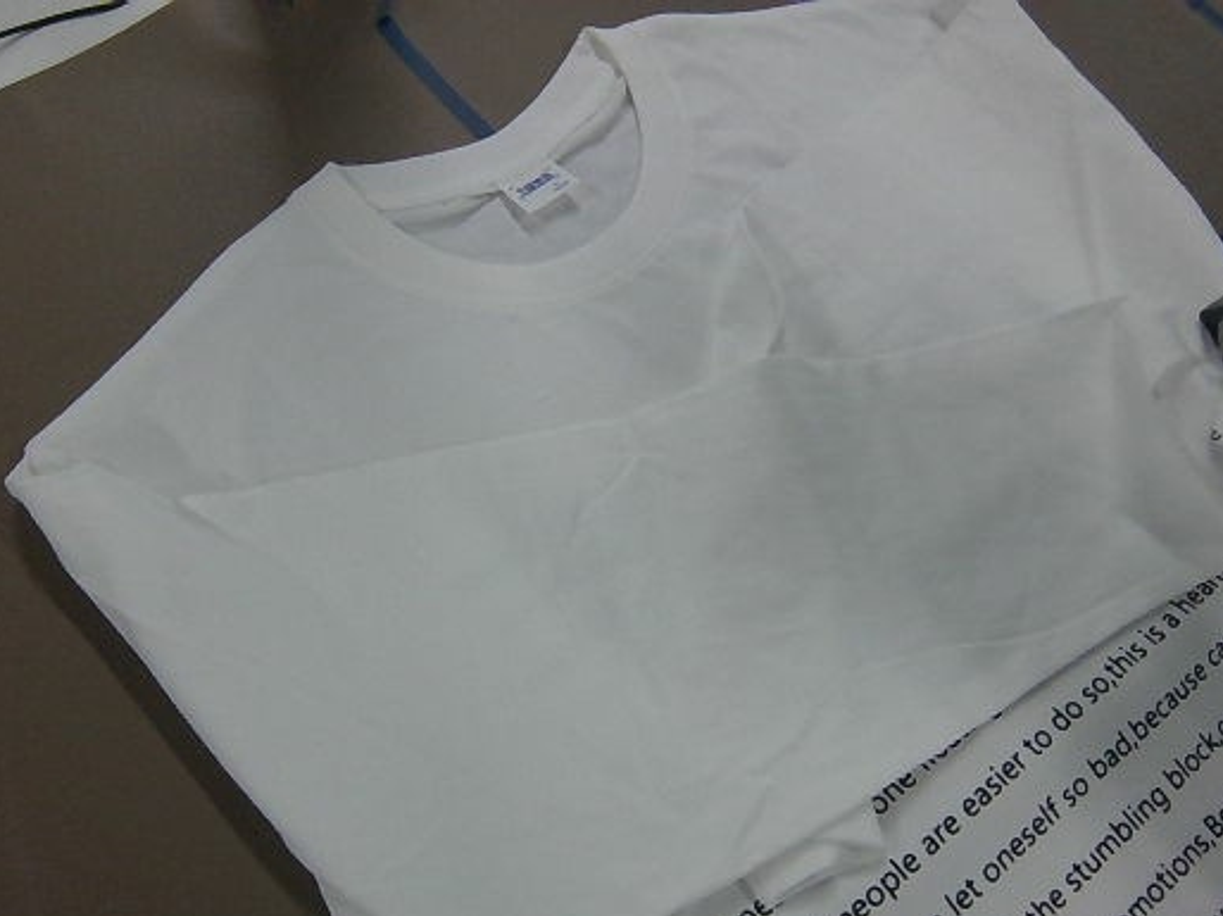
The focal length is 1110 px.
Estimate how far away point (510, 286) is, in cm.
48.1
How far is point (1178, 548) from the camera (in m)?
0.465
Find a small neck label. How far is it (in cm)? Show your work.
Location: (538, 189)
Opposite edges: (510, 201), (571, 174)
Span in the image = √((571 − 510)² + (201 − 174)²) = 67 px
Physical span ≈ 3.2 cm
Distance from the camera = focal length × physical span / span in the image = 1110 × 3.2 / 67 = 53.0 cm
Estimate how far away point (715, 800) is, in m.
0.397
